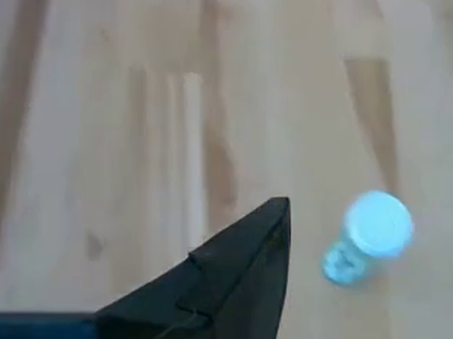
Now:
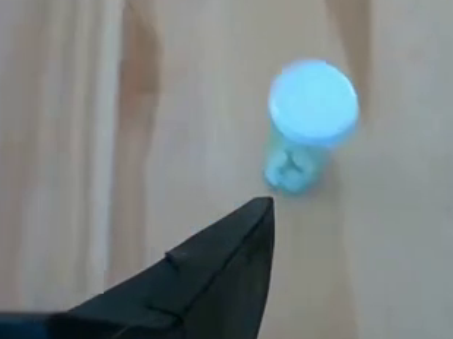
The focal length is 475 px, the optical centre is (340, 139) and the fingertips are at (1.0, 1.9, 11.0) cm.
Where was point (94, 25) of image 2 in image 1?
[181, 146]
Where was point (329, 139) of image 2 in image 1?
[394, 252]
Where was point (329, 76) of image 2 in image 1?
[391, 205]
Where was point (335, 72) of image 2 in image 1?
[395, 201]
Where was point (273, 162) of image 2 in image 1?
[330, 259]
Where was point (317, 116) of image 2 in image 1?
[385, 235]
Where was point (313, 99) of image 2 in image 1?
[382, 222]
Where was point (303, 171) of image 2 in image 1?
[354, 266]
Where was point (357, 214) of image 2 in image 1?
[397, 300]
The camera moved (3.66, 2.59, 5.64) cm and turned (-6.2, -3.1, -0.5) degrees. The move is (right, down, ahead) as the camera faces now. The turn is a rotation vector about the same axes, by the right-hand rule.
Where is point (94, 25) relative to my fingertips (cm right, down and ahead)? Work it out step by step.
In image 1: (181, 146)
Lens distortion: small
Corrected for the turn = (181, 146) rotated by (6.2, 3.1, 0.5) degrees = (209, 94)
Disparity in x = 209 - 94 = 115 px
Pixels from centre = 209 - 340 = -131 px
Depth = (focal length × move right - pixels from centre × move ahead) / disparity = (475 × 3.66 - (-131) × 5.64) / 115 = (1738.5 - (-738.84)) / 115 = 2477.34 / 115 = 21.5 cm
Right of the camera = (x - centre x) × depth / focal length = (94 - 340) × 21.5 / 475 = -11.1 cm
Down from the camera = (y - centre y) × depth / focal length = (25 - 139) × 21.5 / 475 = -5.2 cm
From the fingertips = (right, down, depth) - fingertips = (-11.1, -5.2, 21.5) - (1.0, 1.9, 11.0) = (-12.1, -7.1, 10.5) cm
Between the fingers? no
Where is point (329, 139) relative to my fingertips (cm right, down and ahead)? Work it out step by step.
In image 1: (394, 252)
Lens distortion: small
Corrected for the turn = (394, 252) rotated by (6.2, 3.1, 0.5) degrees = (418, 200)
Disparity in x = 418 - 329 = 89 px
Pixels from centre = 418 - 340 = 78 px
Depth = (focal length × move right - pixels from centre × move ahead) / disparity = (475 × 3.66 - 78 × 5.64) / 89 = (1738.5 - 439.92) / 89 = 1298.58 / 89 = 14.6 cm
Right of the camera = (x - centre x) × depth / focal length = (329 - 340) × 14.6 / 475 = -0.3 cm
Down from the camera = (y - centre y) × depth / focal length = (139 - 139) × 14.6 / 475 = 0.0 cm
From the fingertips = (right, down, depth) - fingertips = (-0.3, 0.0, 14.6) - (1.0, 1.9, 11.0) = (-1.3, -1.9, 3.6) cm
Between the fingers? no
